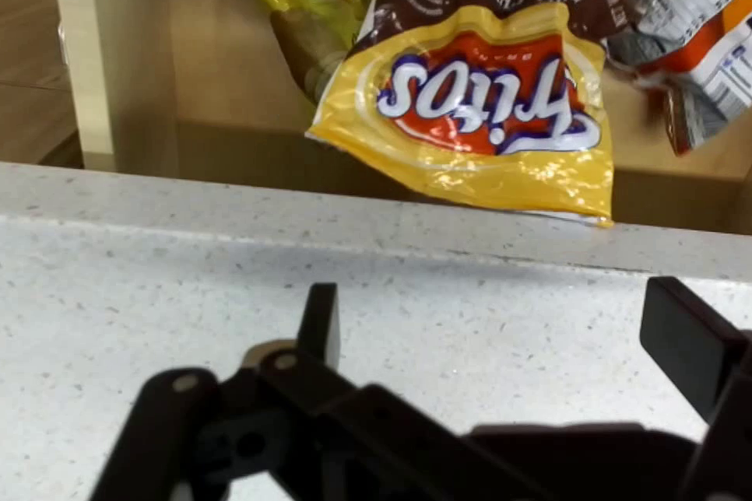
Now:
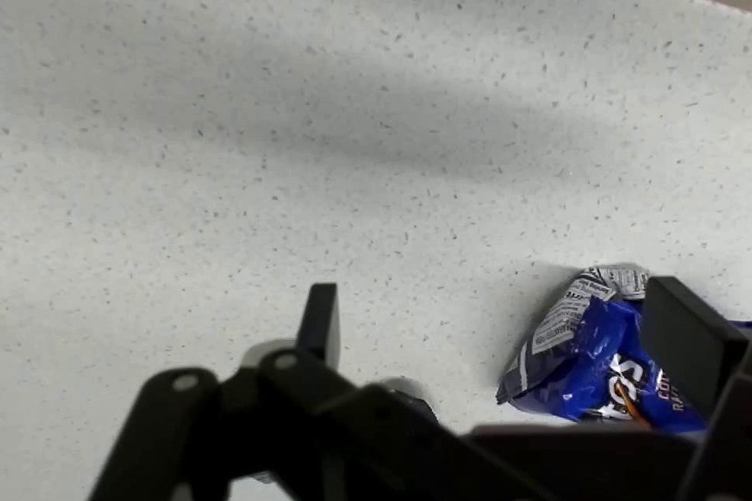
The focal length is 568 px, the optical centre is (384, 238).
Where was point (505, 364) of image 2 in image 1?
out of view
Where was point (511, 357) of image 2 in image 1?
out of view
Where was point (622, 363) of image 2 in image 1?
out of view
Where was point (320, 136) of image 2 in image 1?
hidden
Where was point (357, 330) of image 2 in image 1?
out of view
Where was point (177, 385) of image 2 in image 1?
on the gripper
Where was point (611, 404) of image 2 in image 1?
out of view
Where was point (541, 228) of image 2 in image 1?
hidden
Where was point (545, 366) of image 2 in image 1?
out of view
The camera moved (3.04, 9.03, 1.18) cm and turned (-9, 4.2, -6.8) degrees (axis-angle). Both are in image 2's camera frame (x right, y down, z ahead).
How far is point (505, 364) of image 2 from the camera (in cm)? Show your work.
Same point in image 1: out of view, so can't triangulate
Depth: about 34.4 cm
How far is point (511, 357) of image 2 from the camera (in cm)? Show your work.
Same point in image 1: out of view, so can't triangulate
Depth: about 34.0 cm
